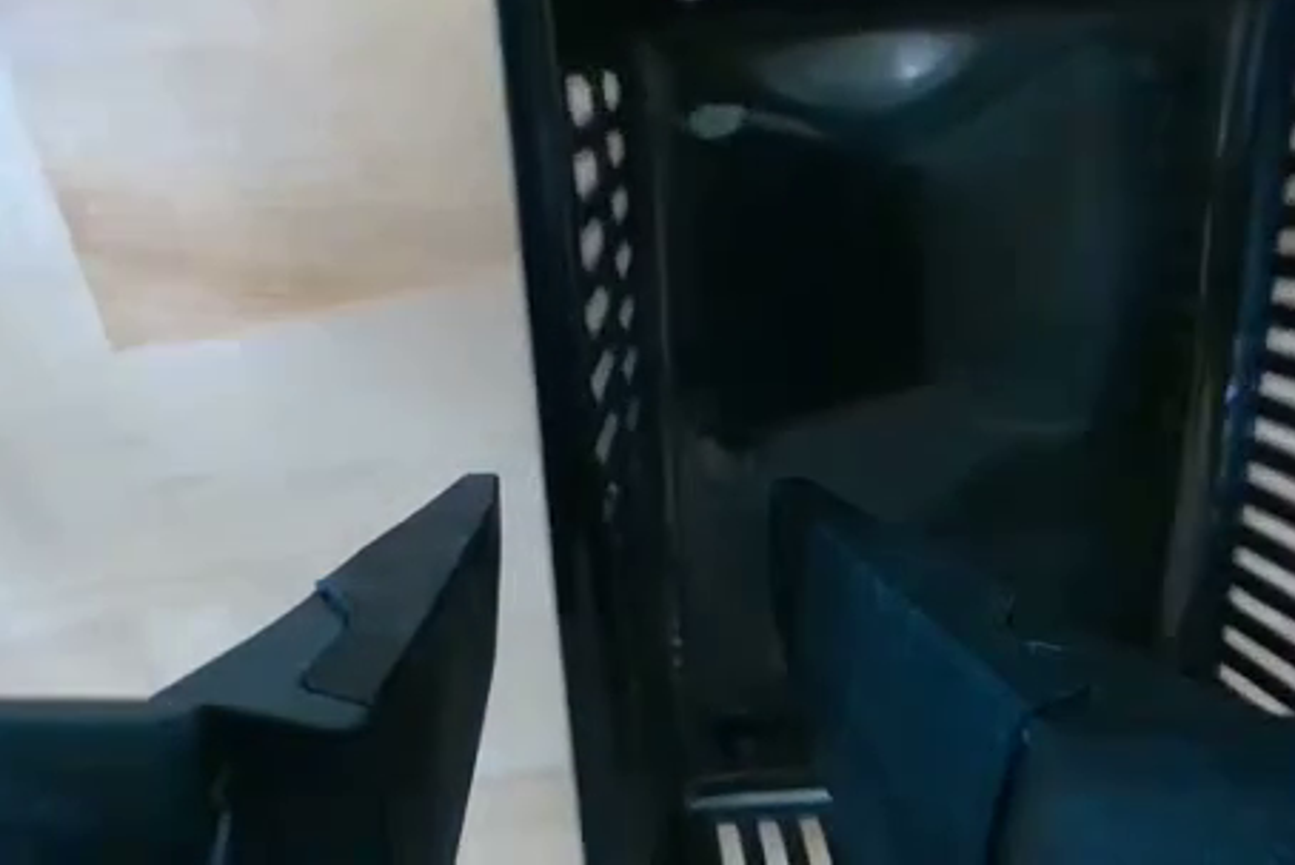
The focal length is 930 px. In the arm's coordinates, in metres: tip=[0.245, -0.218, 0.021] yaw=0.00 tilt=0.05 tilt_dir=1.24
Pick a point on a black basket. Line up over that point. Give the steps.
Black basket: at (994, 152)
Where the gripper would land: (630, 429)
Offset right in the picture ≈ 0.052 m
Offset up in the picture ≈ 0.040 m
Picture right, in the arm's axes = (cos(yaw), sin(yaw)) = (cos(0.00), sin(0.00)) = (1.000, 0.000)
Picture up, in the arm's axes = (-sin(yaw), cos(yaw)) = (0.000, 1.000)
Move = offset right × picture right + offset up × picture up = 0.052 × (1.000, 0.000) + 0.040 × (0.000, 1.000) = (0.052, 0.040) m
Goal = tip + move = (0.245, -0.218) + (0.052, 0.040) = (0.297, -0.178) m
Length of the move = √(0.052² + 0.040²) = 0.066 m
Already lined up (within 0.02 m)? 0.066 ≥ 0.02, so no
